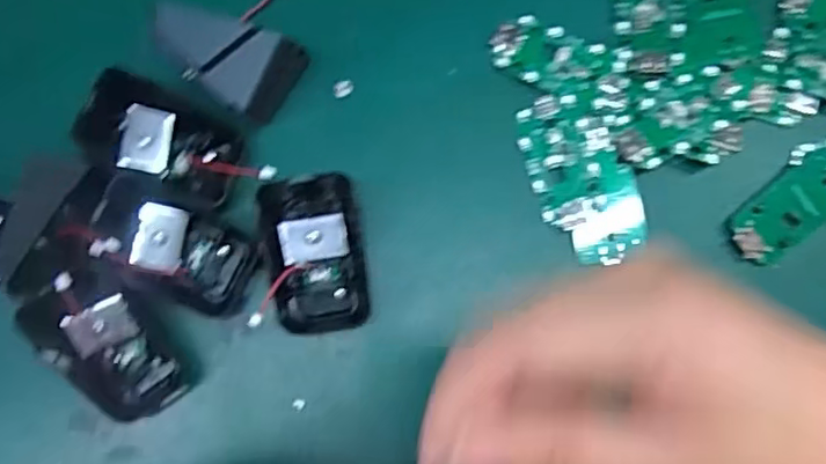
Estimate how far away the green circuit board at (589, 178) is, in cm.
34.7
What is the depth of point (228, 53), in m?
0.315
